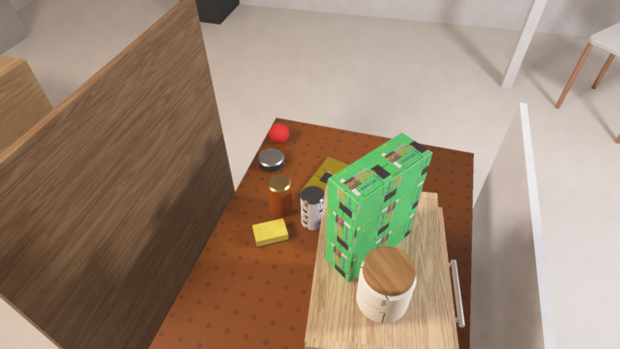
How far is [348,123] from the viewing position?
95.94 inches

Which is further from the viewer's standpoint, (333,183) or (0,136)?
(0,136)

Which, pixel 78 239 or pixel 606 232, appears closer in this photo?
pixel 78 239

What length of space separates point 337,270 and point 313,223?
431 mm

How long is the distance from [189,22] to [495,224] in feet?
3.65

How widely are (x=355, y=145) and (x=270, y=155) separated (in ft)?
0.98

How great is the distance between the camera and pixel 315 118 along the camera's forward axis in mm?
2475

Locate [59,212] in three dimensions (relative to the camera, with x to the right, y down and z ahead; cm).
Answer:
(-56.2, 8.6, 92.4)

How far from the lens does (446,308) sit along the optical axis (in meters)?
0.67

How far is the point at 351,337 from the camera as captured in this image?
2.080ft

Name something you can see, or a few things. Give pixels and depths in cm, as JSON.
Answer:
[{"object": "jar", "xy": [385, 284], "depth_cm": 58.5}, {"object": "box", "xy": [374, 202], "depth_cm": 57.7}, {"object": "can", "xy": [271, 160], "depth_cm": 131.4}]

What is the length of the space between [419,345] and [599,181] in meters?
1.99

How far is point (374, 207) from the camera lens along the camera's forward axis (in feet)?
1.93

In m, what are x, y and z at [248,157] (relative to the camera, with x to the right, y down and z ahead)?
(-0.334, -0.092, 2.242)

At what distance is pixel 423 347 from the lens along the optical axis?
0.62 meters

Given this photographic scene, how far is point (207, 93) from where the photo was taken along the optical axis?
4.877 ft

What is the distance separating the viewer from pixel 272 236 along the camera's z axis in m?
1.11

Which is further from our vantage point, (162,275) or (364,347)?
(162,275)
